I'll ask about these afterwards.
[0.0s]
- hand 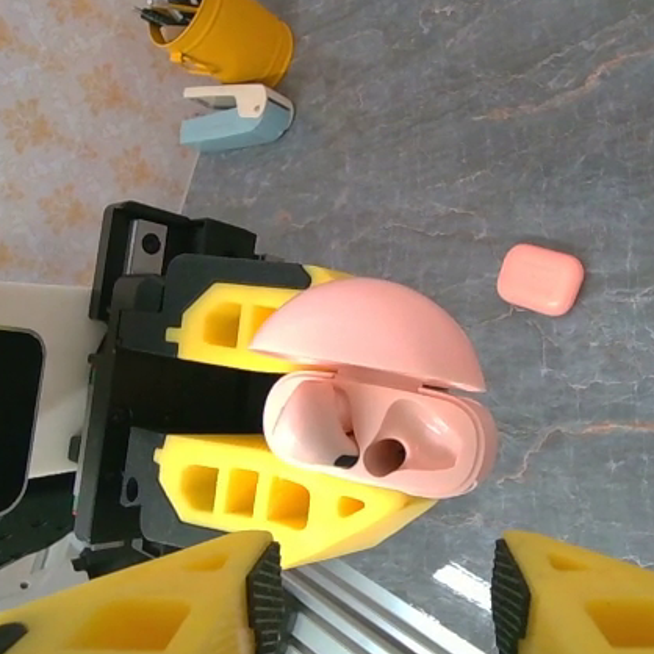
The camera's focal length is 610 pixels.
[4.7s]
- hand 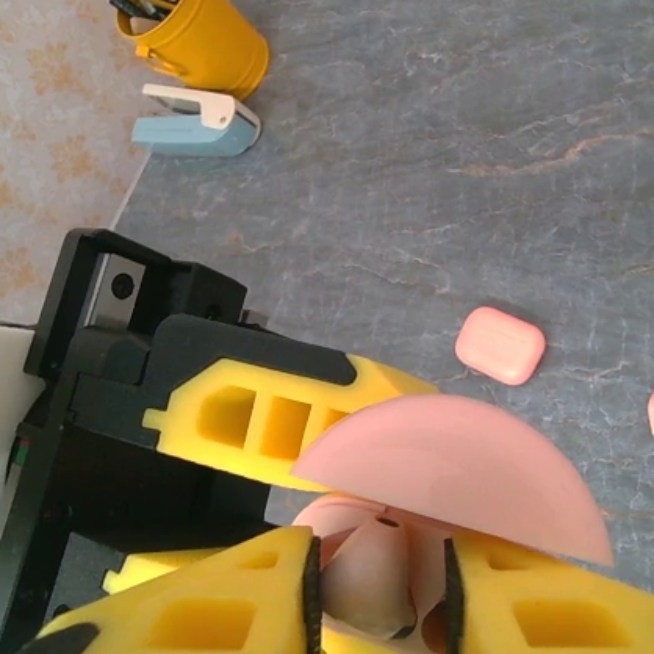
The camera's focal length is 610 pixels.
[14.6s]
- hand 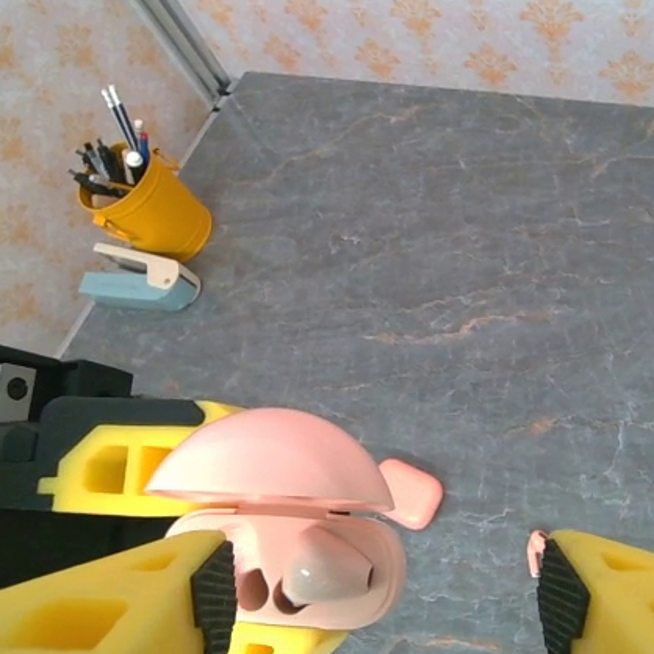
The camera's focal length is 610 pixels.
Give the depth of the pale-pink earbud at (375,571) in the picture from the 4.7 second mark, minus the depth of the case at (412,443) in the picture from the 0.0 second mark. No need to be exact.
-35 millimeters.
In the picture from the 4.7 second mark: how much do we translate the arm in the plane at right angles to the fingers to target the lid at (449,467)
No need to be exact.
Right 8 millimeters / up 19 millimeters.
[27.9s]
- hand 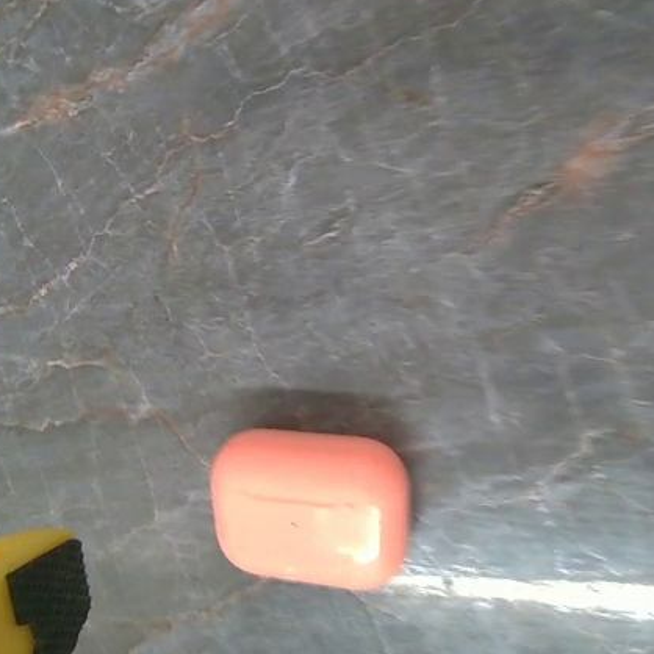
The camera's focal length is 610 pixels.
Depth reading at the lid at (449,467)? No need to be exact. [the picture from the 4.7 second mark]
83 millimeters.
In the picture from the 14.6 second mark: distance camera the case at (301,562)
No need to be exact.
117 millimeters.
